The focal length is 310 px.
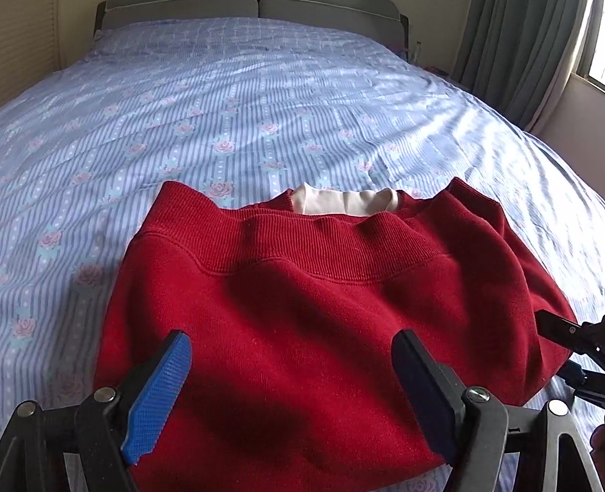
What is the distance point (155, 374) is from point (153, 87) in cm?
55.9

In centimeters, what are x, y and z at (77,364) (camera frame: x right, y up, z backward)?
(-14.0, -7.4, -14.3)

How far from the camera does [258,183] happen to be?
28.0 centimetres

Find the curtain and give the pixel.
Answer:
(530, 14)

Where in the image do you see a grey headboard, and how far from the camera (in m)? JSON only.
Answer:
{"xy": [253, 1], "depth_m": 1.292}

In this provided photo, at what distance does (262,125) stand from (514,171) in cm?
45.4

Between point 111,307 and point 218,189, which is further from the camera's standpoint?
point 218,189

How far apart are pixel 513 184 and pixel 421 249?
35.5 centimetres

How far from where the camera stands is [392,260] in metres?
0.204

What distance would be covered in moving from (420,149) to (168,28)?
129.0 centimetres

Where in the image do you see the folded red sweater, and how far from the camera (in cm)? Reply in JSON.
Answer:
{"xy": [320, 311], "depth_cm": 15.0}

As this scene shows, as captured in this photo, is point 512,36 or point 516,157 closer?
point 516,157

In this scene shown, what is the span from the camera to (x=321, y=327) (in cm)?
14.7

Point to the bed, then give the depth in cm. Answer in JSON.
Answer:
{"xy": [245, 113], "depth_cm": 39.4}

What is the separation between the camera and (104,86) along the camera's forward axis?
0.479m

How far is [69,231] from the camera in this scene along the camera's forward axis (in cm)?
20.8

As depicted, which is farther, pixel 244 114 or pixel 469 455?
pixel 244 114

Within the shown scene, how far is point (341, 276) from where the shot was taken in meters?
0.190

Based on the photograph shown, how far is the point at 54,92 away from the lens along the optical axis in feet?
1.569

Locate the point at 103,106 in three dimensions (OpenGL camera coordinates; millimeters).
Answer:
(-329, 236, -394)

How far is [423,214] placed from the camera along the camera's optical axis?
249 millimetres
